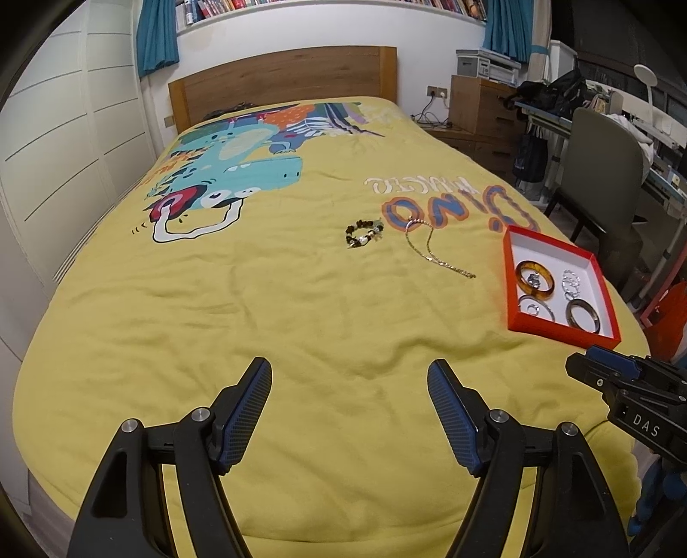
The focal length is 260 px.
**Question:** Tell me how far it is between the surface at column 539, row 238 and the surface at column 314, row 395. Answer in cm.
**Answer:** ~45.5 centimeters

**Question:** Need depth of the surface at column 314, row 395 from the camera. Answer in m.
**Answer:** ~0.256 meters

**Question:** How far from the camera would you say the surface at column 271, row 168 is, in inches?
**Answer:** ~27.4 inches

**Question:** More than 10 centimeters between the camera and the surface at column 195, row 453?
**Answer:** no

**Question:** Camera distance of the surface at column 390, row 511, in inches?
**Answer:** ~6.8 inches

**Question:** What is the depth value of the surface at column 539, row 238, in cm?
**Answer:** ~38.4 centimeters

